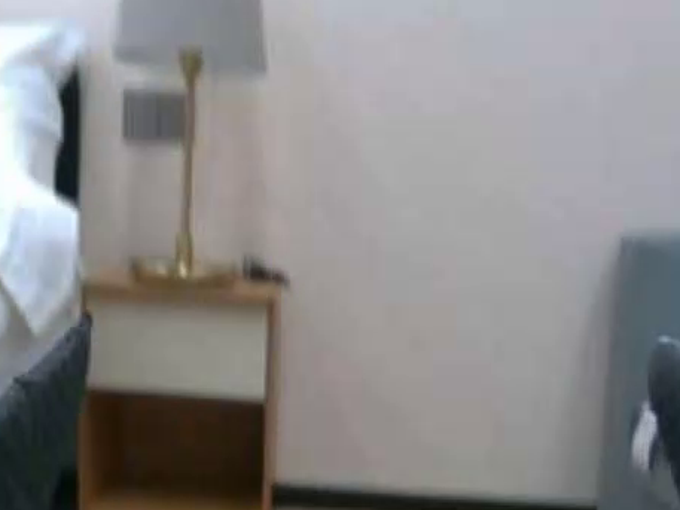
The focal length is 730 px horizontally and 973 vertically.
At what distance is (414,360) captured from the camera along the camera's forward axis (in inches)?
71.90

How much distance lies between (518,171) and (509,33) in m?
0.247

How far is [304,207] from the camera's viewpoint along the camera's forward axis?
181.8 cm

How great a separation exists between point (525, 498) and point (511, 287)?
408 mm

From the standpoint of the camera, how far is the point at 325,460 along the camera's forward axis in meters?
1.819

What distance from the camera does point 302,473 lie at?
181.6 cm

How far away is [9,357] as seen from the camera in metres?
1.160

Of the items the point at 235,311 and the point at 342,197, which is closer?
the point at 235,311

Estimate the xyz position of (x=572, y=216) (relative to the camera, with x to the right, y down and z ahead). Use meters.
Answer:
(0.570, -0.067, 1.832)

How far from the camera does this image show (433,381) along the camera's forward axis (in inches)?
71.96

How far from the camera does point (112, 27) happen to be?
179.6 cm

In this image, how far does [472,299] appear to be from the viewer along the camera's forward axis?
1829 mm

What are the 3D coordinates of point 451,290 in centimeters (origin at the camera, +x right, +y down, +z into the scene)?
(27.6, 7.0, 182.8)

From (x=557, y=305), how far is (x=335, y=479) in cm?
64.3

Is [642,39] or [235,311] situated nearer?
[235,311]

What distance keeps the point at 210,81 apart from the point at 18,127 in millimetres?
464

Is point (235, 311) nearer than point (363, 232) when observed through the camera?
Yes

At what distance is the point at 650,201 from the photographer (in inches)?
72.24

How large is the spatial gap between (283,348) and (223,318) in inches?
14.82

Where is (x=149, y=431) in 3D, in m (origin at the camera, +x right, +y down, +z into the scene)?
(-0.470, 0.328, 1.760)

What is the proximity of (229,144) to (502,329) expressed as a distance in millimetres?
757
